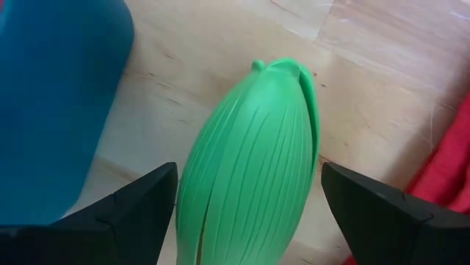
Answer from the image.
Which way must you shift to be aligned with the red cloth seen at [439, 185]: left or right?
Right, I think.
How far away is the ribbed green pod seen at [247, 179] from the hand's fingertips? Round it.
My estimate: 3 cm.
